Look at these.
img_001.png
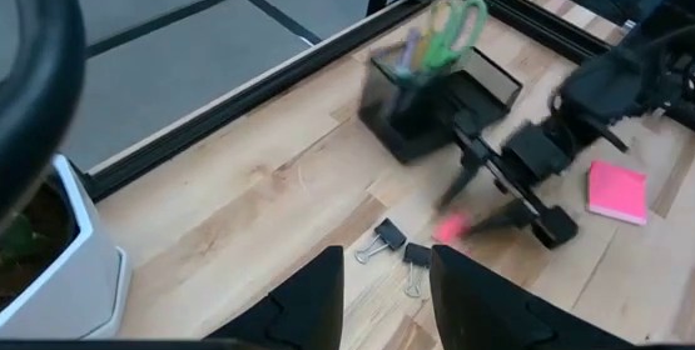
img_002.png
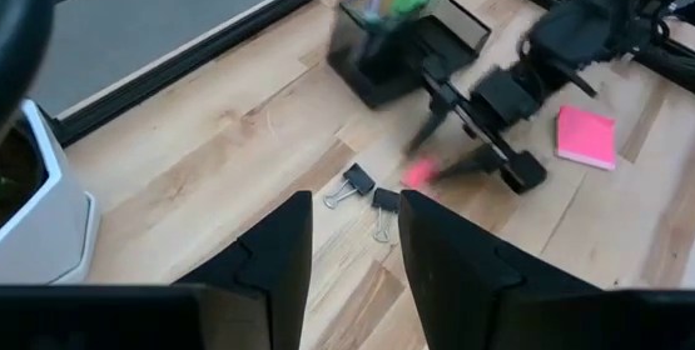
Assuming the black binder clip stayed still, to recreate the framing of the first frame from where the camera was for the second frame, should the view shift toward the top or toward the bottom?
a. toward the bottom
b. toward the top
b.
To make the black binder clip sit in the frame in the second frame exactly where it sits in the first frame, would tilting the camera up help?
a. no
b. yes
b.
